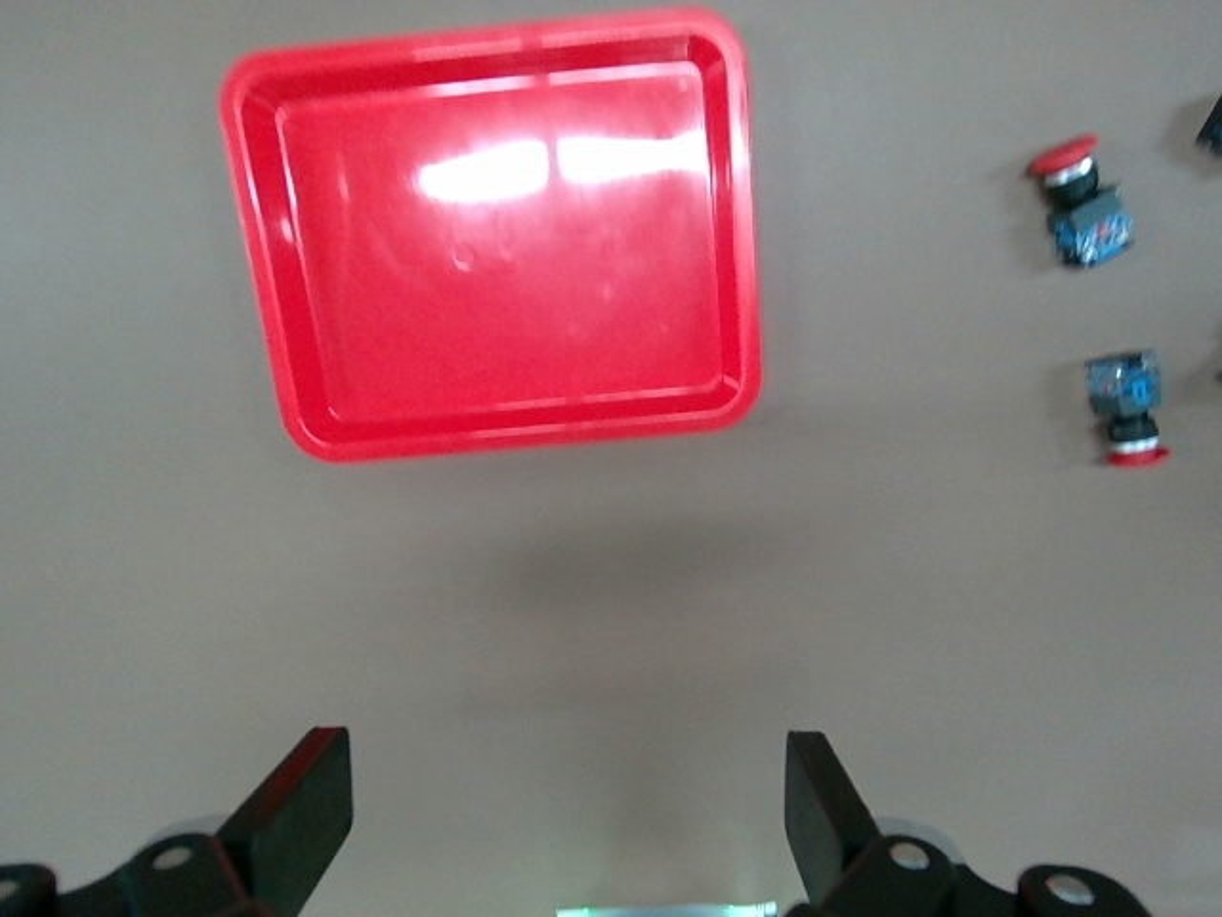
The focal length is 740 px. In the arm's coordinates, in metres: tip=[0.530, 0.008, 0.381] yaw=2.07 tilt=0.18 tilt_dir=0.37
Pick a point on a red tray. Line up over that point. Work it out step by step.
Red tray: at (499, 224)
Spot straight below the gripper: (612, 417)
Gap right in the picture ≈ -0.075 m
Gap up in the picture ≈ 0.130 m
Picture right, in the arm's axes = (cos(yaw), sin(yaw)) = (cos(2.07), sin(2.07)) = (-0.479, 0.878)
Picture up, in the arm's axes = (-sin(yaw), cos(yaw)) = (-0.878, -0.479)
Move = gap right × picture right + gap up × picture up = -0.075 × (-0.479, 0.878) + 0.130 × (-0.878, -0.479) = (-0.078, -0.128) m
Goal = tip + move = (0.530, 0.008) + (-0.078, -0.128) = (0.452, -0.120) m
Distance to move = √((-0.078)² + (-0.128)²) = 0.150 m
Lined up before the move (within 0.02 m)? 0.150 ≥ 0.02, so no
